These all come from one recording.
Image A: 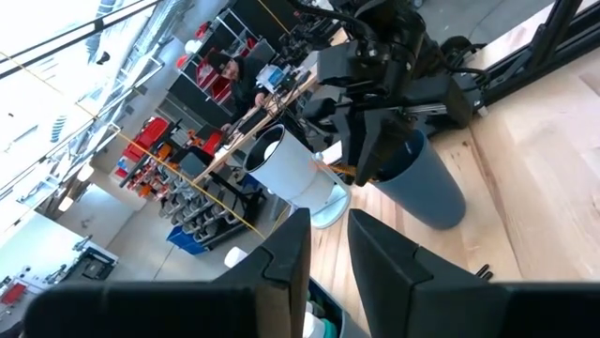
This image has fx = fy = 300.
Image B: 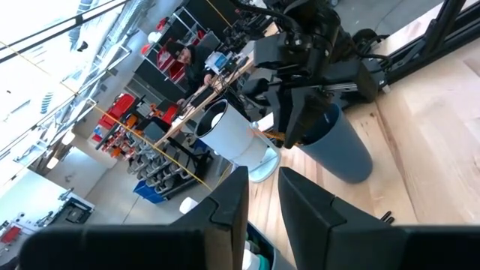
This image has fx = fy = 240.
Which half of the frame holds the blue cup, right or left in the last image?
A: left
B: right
B
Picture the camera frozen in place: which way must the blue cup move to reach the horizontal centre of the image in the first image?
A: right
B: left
B
